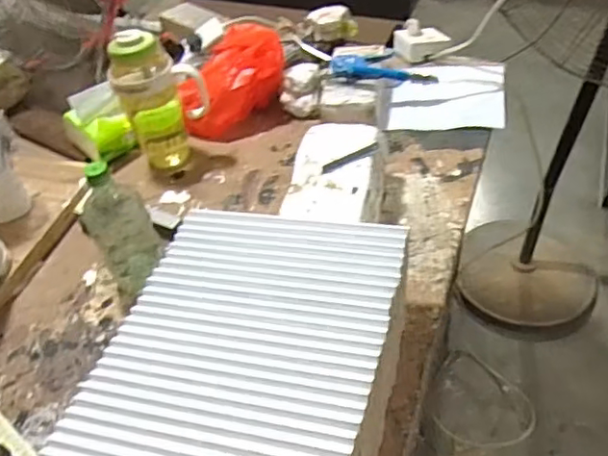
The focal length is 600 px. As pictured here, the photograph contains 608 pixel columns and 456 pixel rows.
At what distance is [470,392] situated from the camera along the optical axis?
1452 millimetres

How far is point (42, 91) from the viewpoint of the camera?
1.112 m

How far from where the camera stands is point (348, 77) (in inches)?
39.60

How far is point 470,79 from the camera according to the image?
1.060 m

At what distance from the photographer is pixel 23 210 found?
87.9cm

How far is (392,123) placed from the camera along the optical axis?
1.019 m

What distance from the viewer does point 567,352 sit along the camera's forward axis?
1.522 m

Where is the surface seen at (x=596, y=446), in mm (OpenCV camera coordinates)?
(674, 504, 1380)

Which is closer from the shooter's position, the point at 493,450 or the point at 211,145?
the point at 211,145

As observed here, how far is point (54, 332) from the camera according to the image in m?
0.780

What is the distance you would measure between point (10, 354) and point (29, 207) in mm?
234

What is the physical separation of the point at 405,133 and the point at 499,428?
79.5 centimetres

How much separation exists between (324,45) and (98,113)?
0.438 meters

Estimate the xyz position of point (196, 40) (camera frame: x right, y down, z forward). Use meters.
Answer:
(-0.195, -0.339, 1.088)

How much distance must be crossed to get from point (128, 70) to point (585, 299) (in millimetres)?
1261

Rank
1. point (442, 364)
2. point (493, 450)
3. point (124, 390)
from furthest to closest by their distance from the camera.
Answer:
point (442, 364) > point (493, 450) > point (124, 390)

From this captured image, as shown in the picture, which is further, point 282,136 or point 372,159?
point 282,136

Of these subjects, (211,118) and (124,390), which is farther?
(211,118)

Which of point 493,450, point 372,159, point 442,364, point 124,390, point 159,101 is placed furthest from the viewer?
point 442,364

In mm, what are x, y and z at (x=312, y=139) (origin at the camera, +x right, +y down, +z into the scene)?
(11, -123, 839)

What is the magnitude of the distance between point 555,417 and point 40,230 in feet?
4.049

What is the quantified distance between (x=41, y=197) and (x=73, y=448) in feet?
1.477

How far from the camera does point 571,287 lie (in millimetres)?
1568
